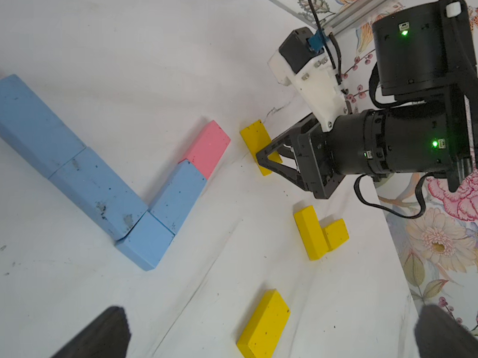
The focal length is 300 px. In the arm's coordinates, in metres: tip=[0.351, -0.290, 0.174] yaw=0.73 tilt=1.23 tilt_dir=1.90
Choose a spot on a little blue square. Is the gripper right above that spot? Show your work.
Little blue square: pixel (146, 240)
Where the gripper would land: (77, 345)
Gap right in the picture ≈ 0.021 m
Gap up in the picture ≈ 0.063 m
Picture right, in the arm's axes = (cos(yaw), sin(yaw)) = (cos(0.73), sin(0.73)) = (0.745, 0.667)
Picture up, in the arm's axes = (-sin(yaw), cos(yaw)) = (-0.667, 0.745)
Move = gap right × picture right + gap up × picture up = 0.021 × (0.745, 0.667) + 0.063 × (-0.667, 0.745) = (-0.026, 0.061) m
Target = tip + move = (0.351, -0.290) + (-0.026, 0.061) = (0.325, -0.229) m
Length of the move = √((-0.026)² + 0.061²) = 0.066 m
Lined up (within 0.02 m)? 0.066 ≥ 0.02, so no
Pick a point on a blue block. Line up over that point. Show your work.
Blue block: pixel (177, 189)
Where the gripper would land: (77, 345)
Gap right in the picture ≈ 0.037 m
Gap up in the picture ≈ 0.109 m
Picture right, in the arm's axes = (cos(yaw), sin(yaw)) = (cos(0.73), sin(0.73)) = (0.745, 0.667)
Picture up, in the arm's axes = (-sin(yaw), cos(yaw)) = (-0.667, 0.745)
Move = gap right × picture right + gap up × picture up = 0.037 × (0.745, 0.667) + 0.109 × (-0.667, 0.745) = (-0.045, 0.106) m
Target = tip + move = (0.351, -0.290) + (-0.045, 0.106) = (0.306, -0.184) m
Length of the move = √((-0.045)² + 0.106²) = 0.115 m
Lined up before moving (within 0.02 m)? 0.115 ≥ 0.02, so no
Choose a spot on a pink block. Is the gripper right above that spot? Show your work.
Pink block: pixel (206, 148)
Where the gripper would land: (77, 345)
Gap right in the picture ≈ 0.061 m
Gap up in the picture ≈ 0.159 m
Picture right, in the arm's axes = (cos(yaw), sin(yaw)) = (cos(0.73), sin(0.73)) = (0.745, 0.667)
Picture up, in the arm's axes = (-sin(yaw), cos(yaw)) = (-0.667, 0.745)
Move = gap right × picture right + gap up × picture up = 0.061 × (0.745, 0.667) + 0.159 × (-0.667, 0.745) = (-0.061, 0.159) m
Target = tip + move = (0.351, -0.290) + (-0.061, 0.159) = (0.290, -0.131) m
Length of the move = √((-0.061)² + 0.159²) = 0.170 m
Lined up (within 0.02 m)? 0.170 ≥ 0.02, so no
